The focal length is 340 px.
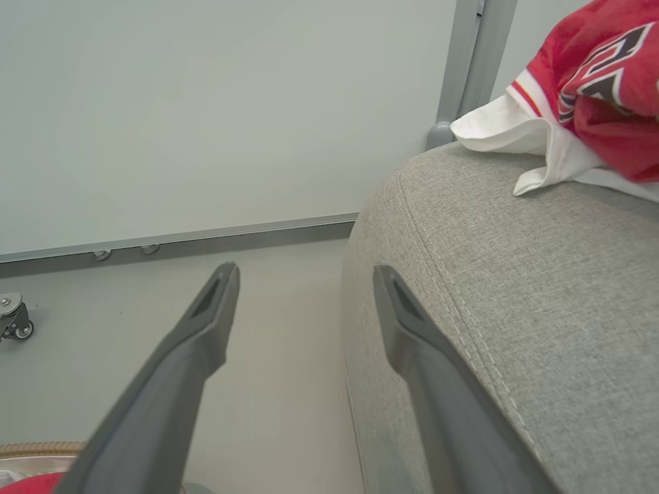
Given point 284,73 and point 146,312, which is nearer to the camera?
point 284,73

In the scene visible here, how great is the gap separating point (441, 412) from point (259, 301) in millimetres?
546

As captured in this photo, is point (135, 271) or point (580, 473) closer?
point (580, 473)

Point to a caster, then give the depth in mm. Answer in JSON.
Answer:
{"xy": [9, 322], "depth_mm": 498}

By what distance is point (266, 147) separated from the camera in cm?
52.6

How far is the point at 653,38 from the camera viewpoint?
155 millimetres

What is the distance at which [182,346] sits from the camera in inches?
2.94

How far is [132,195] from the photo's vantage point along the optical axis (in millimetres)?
541

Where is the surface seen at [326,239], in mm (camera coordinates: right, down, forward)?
(-7, -14, 701)

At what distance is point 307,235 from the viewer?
714 mm

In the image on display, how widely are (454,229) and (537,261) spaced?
48 mm

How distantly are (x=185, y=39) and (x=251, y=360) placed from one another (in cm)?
45.8

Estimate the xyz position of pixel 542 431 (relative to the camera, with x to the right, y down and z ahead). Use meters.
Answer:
(0.079, 0.069, 0.131)

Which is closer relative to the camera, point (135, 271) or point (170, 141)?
point (170, 141)

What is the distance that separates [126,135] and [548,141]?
519 mm

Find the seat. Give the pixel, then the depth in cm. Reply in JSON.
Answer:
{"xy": [541, 274], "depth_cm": 17.0}

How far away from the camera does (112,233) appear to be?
0.587 meters

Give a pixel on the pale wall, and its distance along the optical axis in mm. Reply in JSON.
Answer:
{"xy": [164, 109], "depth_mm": 459}

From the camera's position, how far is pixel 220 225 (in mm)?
613

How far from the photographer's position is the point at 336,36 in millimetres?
438
